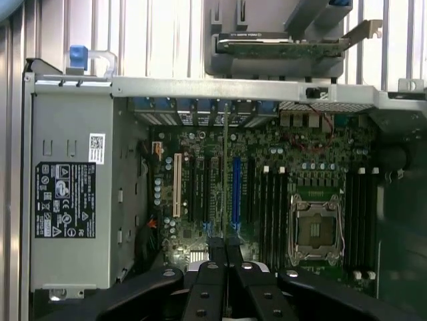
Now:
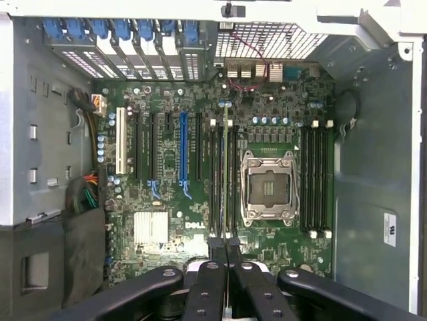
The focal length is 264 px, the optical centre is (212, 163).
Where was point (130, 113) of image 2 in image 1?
[186, 158]
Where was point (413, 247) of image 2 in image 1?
out of view
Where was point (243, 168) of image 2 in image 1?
[292, 211]
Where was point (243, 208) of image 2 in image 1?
[290, 248]
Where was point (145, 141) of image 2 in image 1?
[199, 184]
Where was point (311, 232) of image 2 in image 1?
[356, 273]
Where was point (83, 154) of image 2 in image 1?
[143, 199]
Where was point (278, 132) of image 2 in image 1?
[325, 177]
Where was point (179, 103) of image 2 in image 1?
[232, 148]
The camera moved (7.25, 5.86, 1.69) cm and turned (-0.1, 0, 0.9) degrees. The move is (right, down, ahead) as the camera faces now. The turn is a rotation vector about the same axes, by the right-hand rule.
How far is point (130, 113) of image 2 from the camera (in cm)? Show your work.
Same point in image 1: (186, 158)
Lens distortion: small
Without the rotation = (186, 158) rotated by (0.1, 0, -0.9) degrees = (186, 158)
Disparity in x = 186 - 130 = 56 px
Pixels from centre = 186 - 212 = -26 px
Depth = (focal length * move right - pixels from centre * move ahead) / disparity = (264 * 7.25 - (-26) * 1.69) / 56 = (1914 - (-43.94)) / 56 = 1957.94 / 56 = 35.0 cm
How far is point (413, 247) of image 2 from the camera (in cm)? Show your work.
Same point in image 1: out of view, so can't triangulate
Estimated depth ≈ 21.6 cm
